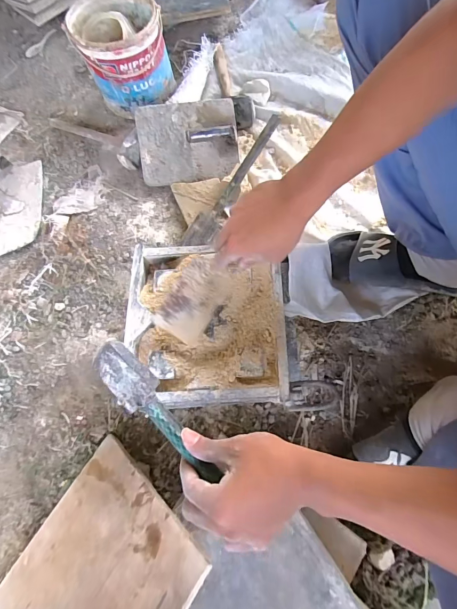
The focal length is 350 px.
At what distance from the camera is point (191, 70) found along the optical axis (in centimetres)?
72.6

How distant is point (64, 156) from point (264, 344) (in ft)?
2.121

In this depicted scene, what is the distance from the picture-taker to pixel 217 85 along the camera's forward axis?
2.569ft

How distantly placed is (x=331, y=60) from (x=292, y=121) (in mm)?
205

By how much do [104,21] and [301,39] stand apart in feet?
1.574

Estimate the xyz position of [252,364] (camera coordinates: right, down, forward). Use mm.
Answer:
(36, 76, 488)

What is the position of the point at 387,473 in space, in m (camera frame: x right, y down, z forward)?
(0.141, 0.143, 0.316)

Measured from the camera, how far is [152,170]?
2.364ft

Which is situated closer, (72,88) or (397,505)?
(397,505)

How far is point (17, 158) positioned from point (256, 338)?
72.9cm

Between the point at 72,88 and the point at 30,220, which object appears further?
the point at 72,88

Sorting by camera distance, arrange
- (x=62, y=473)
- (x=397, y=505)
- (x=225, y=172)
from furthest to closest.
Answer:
1. (x=225, y=172)
2. (x=62, y=473)
3. (x=397, y=505)

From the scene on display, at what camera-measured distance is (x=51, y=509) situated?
61.4 cm

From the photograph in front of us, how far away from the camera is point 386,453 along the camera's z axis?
1.651 feet

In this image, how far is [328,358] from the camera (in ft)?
1.998

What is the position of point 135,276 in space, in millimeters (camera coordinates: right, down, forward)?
(-137, -49, 541)

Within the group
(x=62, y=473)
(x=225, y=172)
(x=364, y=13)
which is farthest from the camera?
(x=225, y=172)

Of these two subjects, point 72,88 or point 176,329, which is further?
point 72,88

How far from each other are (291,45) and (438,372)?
2.755 feet

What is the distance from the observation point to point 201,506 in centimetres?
34.5

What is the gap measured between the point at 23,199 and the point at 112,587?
69.9cm

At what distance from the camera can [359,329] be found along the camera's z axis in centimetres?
61.1

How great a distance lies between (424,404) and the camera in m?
0.502
